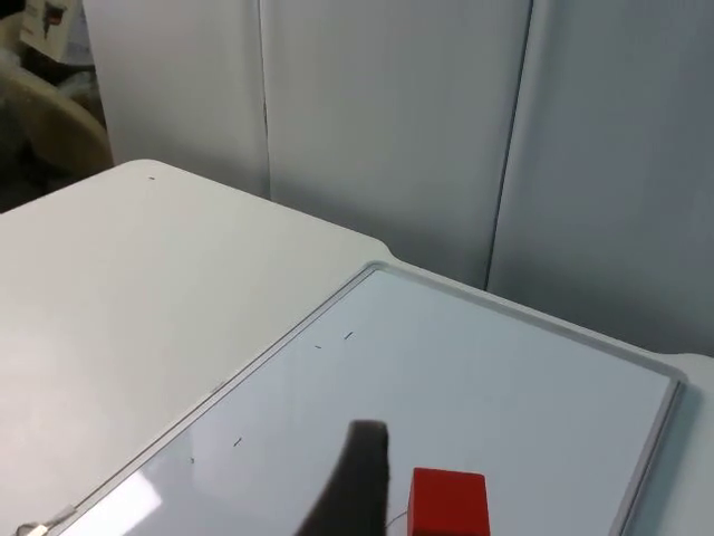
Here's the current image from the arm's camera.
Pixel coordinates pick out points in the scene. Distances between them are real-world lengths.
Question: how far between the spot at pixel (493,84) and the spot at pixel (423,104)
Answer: approximately 9.9 centimeters

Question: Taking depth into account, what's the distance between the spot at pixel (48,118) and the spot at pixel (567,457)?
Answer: approximately 184.2 centimeters

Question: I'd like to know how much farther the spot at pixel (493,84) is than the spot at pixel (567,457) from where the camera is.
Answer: approximately 16.7 centimeters

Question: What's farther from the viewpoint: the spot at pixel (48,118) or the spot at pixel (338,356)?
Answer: the spot at pixel (48,118)

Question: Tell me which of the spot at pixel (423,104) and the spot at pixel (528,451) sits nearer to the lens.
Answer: the spot at pixel (528,451)

